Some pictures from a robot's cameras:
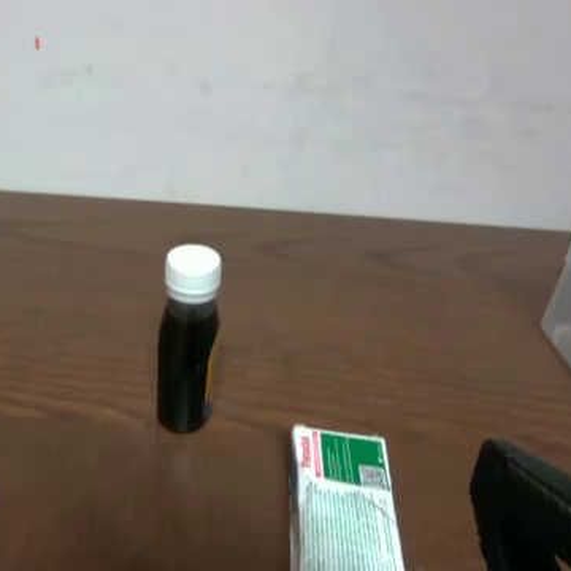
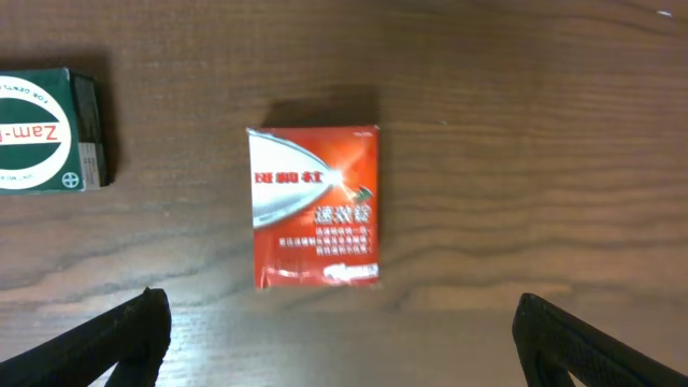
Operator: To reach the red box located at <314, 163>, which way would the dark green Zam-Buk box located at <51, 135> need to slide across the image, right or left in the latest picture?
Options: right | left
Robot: right
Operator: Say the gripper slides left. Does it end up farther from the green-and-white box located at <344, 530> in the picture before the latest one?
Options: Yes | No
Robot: Yes
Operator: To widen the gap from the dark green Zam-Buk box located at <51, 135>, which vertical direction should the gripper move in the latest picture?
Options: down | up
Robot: down
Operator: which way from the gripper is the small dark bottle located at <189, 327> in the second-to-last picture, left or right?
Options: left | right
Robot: left
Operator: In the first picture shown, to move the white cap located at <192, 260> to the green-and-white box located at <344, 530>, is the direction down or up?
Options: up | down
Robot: down
